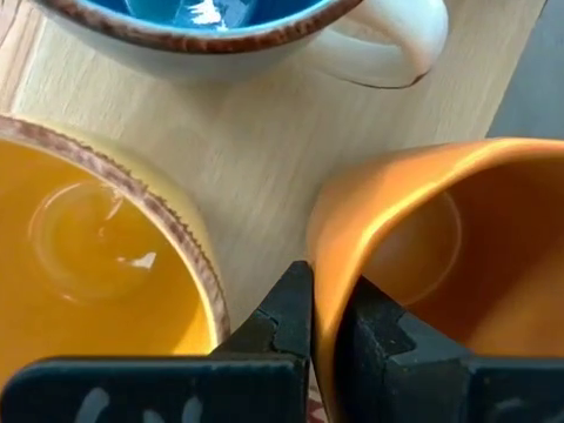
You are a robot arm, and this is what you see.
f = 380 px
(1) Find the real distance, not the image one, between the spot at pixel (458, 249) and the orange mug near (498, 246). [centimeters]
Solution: 1.9 cm
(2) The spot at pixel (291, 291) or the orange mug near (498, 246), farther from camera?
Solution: the orange mug near (498, 246)
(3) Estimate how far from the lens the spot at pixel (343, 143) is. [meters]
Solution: 0.179 m
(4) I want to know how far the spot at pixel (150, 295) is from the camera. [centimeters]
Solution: 16.5 cm
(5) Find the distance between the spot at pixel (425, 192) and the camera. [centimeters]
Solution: 7.2 cm
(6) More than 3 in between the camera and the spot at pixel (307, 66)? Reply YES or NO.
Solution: YES
